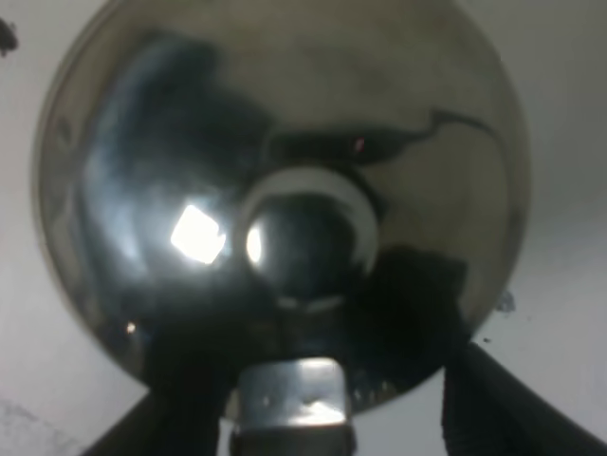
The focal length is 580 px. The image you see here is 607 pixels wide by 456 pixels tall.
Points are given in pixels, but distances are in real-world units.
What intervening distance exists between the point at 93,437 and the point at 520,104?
172 mm

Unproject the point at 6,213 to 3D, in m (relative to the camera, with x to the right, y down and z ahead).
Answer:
(-0.089, -0.005, 0.174)

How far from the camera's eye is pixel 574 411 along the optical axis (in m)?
0.198

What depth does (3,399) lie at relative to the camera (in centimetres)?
18.8

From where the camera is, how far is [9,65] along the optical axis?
16.5 centimetres

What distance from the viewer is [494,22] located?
0.168 m

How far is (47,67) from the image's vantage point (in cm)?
16.5

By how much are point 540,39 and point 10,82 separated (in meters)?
0.153

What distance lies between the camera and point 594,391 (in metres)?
0.196

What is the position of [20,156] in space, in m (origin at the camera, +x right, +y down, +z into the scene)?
(-0.083, -0.021, 0.171)

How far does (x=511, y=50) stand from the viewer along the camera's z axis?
0.170 metres

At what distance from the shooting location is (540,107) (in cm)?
17.4

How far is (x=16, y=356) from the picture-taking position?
7.27 inches

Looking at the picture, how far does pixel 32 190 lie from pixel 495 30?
0.470 ft

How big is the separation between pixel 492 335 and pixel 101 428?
132mm

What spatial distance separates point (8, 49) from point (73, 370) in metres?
0.099

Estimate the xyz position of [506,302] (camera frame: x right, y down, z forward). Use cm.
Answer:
(6.5, 2.3, 18.8)

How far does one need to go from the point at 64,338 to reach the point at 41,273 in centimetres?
2.2
